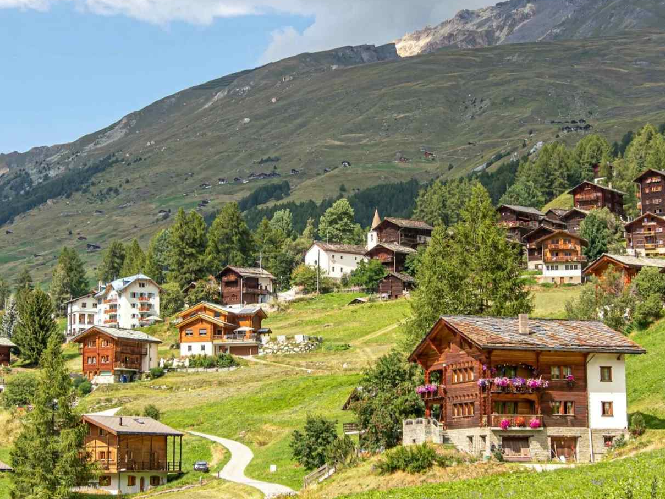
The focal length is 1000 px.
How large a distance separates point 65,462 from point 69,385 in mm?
8045

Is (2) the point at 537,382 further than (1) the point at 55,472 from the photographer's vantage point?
No

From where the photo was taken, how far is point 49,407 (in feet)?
248

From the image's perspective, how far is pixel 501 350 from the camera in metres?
59.5

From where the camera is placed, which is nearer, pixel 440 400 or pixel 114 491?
pixel 440 400

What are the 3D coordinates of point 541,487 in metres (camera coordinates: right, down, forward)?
(9.24, 10.52, 43.62)

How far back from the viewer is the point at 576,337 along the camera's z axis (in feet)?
206

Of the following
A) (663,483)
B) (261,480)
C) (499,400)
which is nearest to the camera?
(663,483)

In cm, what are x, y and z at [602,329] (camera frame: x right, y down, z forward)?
(1824, 541, 6621)

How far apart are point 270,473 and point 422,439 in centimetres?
1629

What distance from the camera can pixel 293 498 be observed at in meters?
48.1

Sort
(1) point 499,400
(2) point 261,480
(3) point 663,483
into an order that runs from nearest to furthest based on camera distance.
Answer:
(3) point 663,483, (1) point 499,400, (2) point 261,480

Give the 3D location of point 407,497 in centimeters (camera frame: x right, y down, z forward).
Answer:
(351, 1156, 4660)

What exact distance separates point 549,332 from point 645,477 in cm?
2366

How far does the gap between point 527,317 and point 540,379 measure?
4.89m

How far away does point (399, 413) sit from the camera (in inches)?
2502

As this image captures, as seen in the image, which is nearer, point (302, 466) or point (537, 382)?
point (537, 382)

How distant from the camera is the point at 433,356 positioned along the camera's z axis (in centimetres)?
6757

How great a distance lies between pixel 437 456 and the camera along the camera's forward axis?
54.2 m

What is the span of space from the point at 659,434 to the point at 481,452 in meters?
10.5

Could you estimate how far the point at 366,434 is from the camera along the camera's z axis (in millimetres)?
64482

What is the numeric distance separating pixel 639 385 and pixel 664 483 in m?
33.5

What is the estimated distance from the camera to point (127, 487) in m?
81.7
